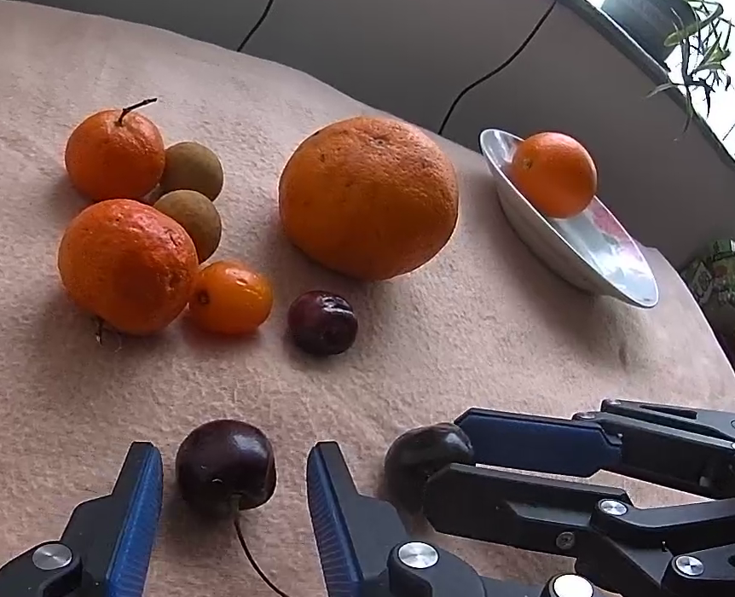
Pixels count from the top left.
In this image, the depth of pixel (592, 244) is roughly 41 cm.
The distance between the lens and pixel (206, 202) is 17 cm.
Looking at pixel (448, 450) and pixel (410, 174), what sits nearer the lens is pixel (448, 450).
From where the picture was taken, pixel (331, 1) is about 44 cm away.
